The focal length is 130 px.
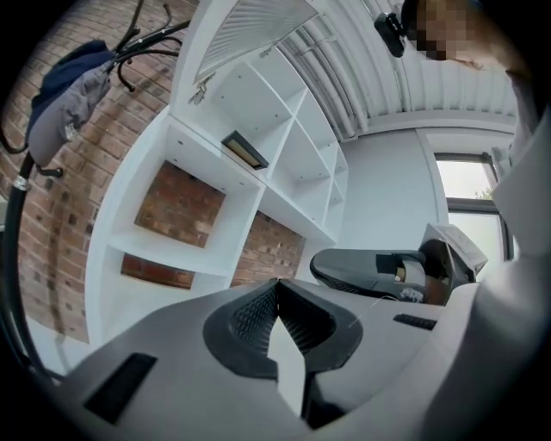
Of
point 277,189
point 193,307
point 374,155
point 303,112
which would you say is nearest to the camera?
point 193,307

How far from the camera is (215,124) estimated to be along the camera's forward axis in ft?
1.499

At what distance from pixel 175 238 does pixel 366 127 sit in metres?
1.881

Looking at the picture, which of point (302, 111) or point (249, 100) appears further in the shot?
point (302, 111)

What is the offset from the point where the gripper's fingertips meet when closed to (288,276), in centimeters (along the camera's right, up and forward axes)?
(9.4, -41.5, 88.5)

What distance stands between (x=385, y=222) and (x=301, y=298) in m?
1.280

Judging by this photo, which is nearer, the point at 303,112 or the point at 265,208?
the point at 265,208

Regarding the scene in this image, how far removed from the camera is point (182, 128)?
0.651 ft

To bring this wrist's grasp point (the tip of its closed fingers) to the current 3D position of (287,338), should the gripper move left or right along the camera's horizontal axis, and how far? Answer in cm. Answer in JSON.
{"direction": "right", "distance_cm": 3.9}

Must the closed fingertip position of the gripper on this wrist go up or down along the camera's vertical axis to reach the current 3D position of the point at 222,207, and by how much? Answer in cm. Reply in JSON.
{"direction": "up", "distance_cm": 9.7}

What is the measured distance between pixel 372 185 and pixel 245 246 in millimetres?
1324

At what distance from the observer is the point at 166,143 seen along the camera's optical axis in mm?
242

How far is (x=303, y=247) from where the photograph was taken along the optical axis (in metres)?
1.051

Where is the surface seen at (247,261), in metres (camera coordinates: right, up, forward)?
(-0.163, -0.247, 0.710)

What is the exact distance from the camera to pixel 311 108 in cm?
62.5

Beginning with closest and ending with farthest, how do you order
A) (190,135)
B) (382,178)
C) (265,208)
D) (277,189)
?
1. (190,135)
2. (277,189)
3. (265,208)
4. (382,178)

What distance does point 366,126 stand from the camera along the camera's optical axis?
1077mm

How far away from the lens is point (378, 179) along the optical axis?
111.1 cm

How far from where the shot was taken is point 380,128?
1177mm

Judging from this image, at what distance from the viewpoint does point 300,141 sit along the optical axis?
0.553 m

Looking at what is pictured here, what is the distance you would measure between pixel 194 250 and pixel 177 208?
0.683ft

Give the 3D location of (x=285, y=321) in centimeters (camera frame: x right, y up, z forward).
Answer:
(0.8, -9.0, 9.5)

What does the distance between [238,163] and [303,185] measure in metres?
0.599

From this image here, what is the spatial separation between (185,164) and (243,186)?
0.665 ft

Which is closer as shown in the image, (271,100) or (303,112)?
(271,100)

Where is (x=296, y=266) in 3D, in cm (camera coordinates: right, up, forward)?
(17.3, -41.1, 105.6)

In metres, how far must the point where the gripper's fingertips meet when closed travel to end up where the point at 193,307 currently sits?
0.076
